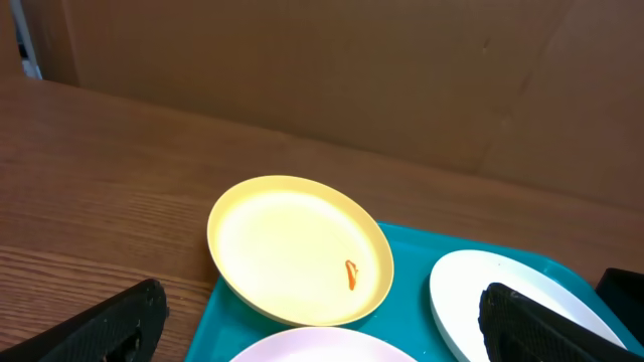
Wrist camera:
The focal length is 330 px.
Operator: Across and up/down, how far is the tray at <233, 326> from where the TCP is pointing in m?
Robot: 0.070 metres left and 0.144 metres down.
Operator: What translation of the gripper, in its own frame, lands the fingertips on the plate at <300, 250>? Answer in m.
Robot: 0.023 metres left, 0.139 metres down and 0.199 metres forward.
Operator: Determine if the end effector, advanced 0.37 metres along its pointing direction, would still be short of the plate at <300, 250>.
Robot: No.
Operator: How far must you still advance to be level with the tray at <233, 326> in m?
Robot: Around 0.110 metres.
